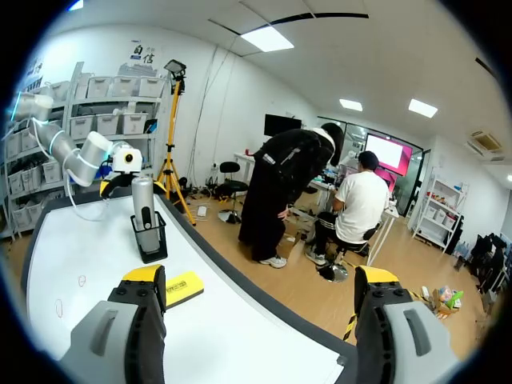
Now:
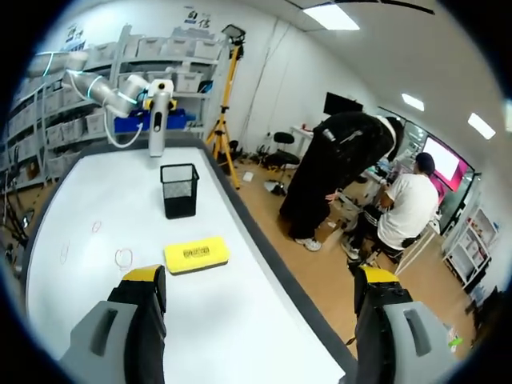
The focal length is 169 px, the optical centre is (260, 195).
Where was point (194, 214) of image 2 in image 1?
[166, 255]
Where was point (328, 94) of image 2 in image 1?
[267, 115]
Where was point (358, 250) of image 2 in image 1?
[323, 256]
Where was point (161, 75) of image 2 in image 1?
[109, 118]
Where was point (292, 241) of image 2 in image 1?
[257, 263]
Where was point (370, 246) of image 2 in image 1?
[334, 248]
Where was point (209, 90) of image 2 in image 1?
[154, 129]
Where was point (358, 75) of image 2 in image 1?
[295, 91]
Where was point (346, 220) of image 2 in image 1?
[304, 231]
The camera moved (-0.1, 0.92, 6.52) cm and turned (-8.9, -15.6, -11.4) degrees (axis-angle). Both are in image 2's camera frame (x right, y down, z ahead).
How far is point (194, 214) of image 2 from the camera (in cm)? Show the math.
In image 1: (166, 255)
Lens distortion: too large to triangulate
Depth ≈ 35.7 cm
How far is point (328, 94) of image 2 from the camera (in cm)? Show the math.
In image 1: (267, 115)
Lens distortion: too large to triangulate
Depth ≈ 204.6 cm
